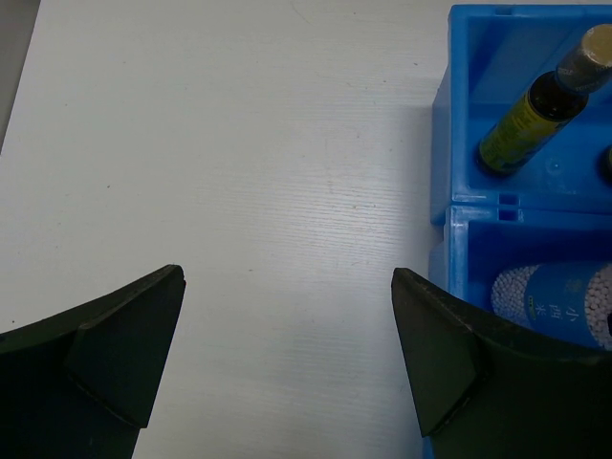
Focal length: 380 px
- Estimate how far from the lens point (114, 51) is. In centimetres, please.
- 43.5 centimetres
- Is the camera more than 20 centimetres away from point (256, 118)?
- yes
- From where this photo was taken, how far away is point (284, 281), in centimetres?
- 35.6 centimetres
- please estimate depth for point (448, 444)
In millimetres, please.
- 93 millimetres
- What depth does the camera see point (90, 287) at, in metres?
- 0.378 metres
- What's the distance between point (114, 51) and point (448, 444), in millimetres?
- 502 millimetres
